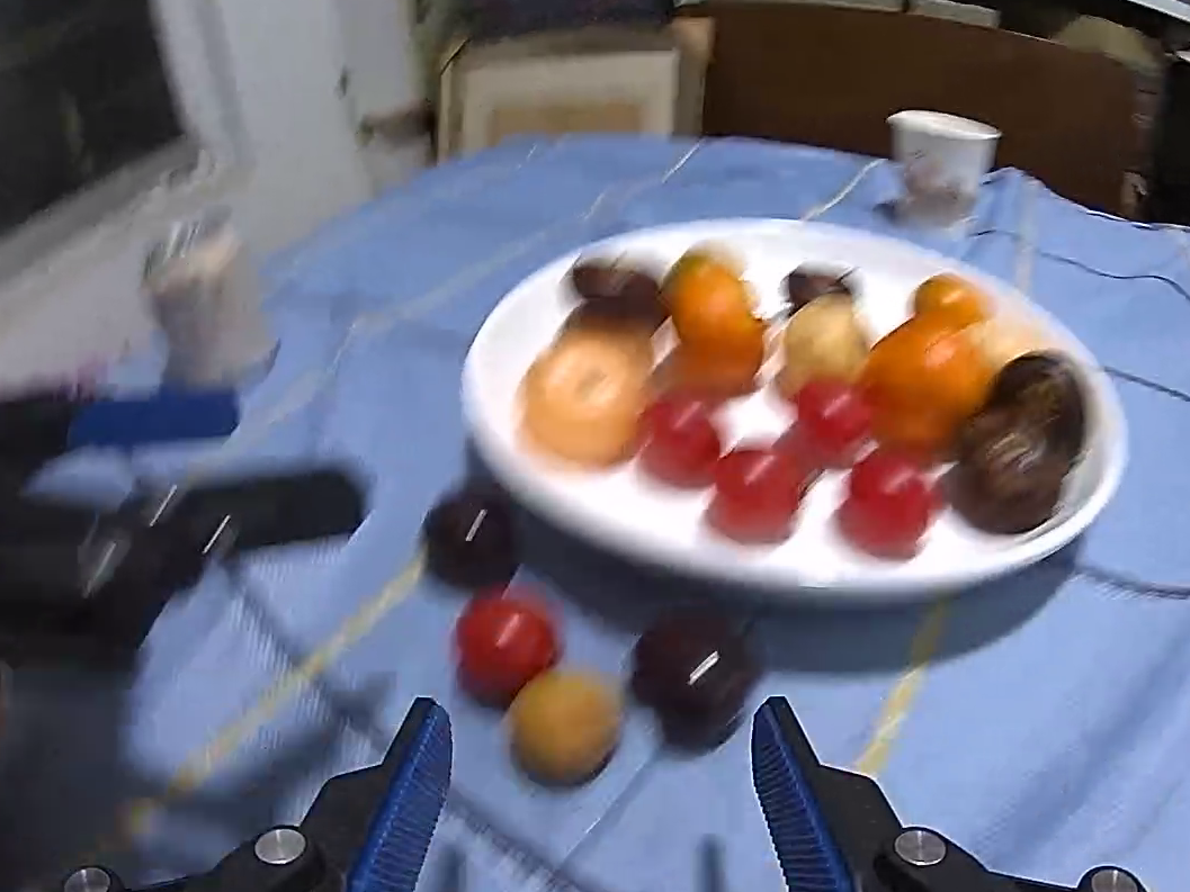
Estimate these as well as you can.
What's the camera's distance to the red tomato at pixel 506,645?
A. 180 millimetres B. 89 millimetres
A
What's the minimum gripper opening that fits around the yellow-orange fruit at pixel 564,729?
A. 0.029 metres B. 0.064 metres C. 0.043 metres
A
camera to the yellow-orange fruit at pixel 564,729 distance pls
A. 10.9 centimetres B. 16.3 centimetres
B
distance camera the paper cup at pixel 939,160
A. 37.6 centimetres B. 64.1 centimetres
A
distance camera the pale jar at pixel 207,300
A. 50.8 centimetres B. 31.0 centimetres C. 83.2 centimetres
B
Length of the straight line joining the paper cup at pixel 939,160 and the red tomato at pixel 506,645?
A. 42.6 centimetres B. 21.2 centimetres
A
